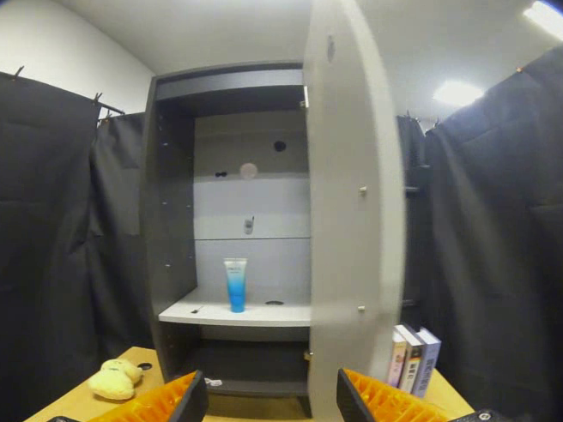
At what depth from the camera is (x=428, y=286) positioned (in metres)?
1.085

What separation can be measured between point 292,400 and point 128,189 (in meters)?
1.127

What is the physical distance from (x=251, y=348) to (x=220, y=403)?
199 millimetres

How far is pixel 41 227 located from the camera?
799mm

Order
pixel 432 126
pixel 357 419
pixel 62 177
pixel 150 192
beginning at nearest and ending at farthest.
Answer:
1. pixel 357 419
2. pixel 150 192
3. pixel 62 177
4. pixel 432 126

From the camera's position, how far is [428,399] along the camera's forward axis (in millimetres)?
490

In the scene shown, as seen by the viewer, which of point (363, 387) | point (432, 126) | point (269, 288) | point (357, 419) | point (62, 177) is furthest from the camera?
point (432, 126)

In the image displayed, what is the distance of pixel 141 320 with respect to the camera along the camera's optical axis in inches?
37.02

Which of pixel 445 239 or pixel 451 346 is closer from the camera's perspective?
pixel 451 346

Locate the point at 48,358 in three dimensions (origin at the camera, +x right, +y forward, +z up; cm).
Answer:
(-89.5, 63.7, -57.9)

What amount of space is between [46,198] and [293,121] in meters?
0.991

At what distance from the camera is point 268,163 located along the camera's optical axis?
79.8cm

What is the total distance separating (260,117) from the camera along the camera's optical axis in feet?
2.689

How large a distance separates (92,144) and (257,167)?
0.961 m

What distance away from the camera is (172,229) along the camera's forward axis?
2.098 ft

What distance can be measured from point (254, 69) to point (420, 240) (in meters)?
1.059

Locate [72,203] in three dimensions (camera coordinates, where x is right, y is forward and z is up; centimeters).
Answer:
(-90.4, 98.7, 8.2)

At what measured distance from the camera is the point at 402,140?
4.475 ft

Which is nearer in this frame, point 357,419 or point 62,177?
point 357,419

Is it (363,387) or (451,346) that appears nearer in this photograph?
(363,387)

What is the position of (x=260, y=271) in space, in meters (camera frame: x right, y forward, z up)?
(-0.058, 0.756, -0.190)

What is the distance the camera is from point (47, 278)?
777mm

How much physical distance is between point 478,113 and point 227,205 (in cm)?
112.4
